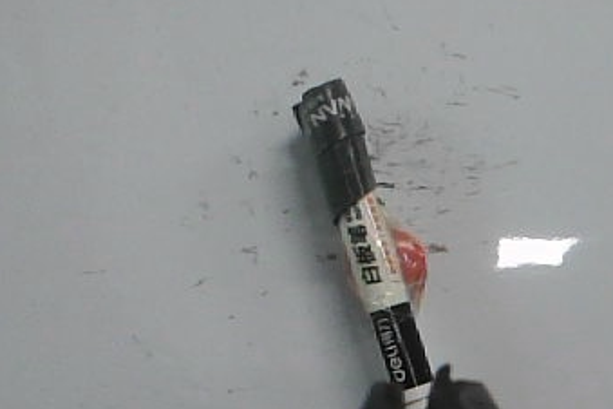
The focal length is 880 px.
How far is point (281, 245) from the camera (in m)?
0.327
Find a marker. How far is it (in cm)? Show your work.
Location: (328, 116)
Edges: (349, 264), (395, 248)
Apparent span = √((395 - 349)² + (264 - 248)²) = 49 px
Physical span ≈ 1.7 cm
Depth = focal length · physical span / apparent span = 880 · 1.7 / 49 = 30.5 cm
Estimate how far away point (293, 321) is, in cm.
32.5
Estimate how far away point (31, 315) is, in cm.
32.9
